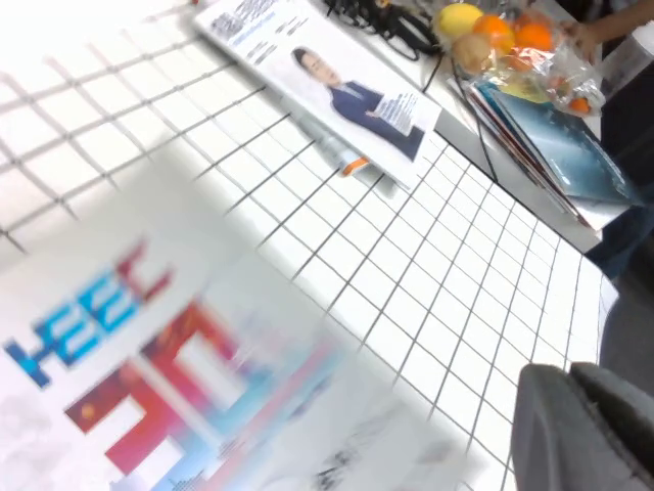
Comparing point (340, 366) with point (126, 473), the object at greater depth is point (340, 366).
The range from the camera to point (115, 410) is 37.8 cm.
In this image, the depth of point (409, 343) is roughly 54.4 cm.
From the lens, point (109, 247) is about 45.5 cm away.
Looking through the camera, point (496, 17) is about 86.8 cm away.
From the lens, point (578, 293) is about 78.0 cm away.
